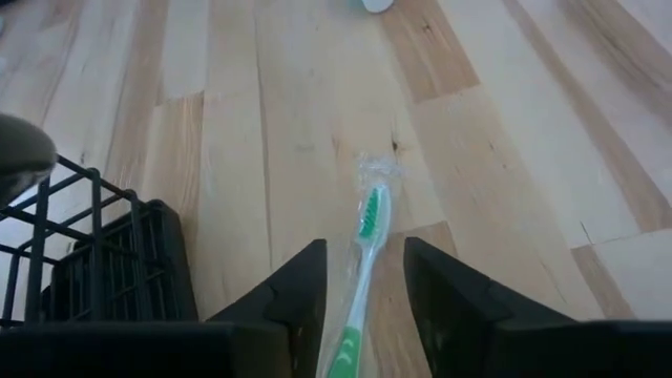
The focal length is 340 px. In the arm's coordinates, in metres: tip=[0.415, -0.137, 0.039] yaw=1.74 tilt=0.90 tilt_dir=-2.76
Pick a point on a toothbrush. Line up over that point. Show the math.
Toothbrush: pixel (376, 211)
Spot straight below the gripper: (388, 288)
Gap right in the picture: about -0.003 m
Gap up in the picture: about 0.035 m
Picture right, in the arm's axes = (cos(yaw), sin(yaw)) = (cos(1.74), sin(1.74)) = (-0.168, 0.986)
Picture up, in the arm's axes = (-sin(yaw), cos(yaw)) = (-0.986, -0.168)
Move = gap right * picture right + gap up * picture up = -0.003 * (-0.168, 0.986) + 0.035 * (-0.986, -0.168) = (-0.034, -0.009) m
New position = tip + move = (0.415, -0.137) + (-0.034, -0.009) = (0.381, -0.146) m
Length of the move = sqrt((-0.034)^2 + (-0.009)^2) = 0.035 m
Already lined up (within 0.02 m)? 0.035 >= 0.02, so no
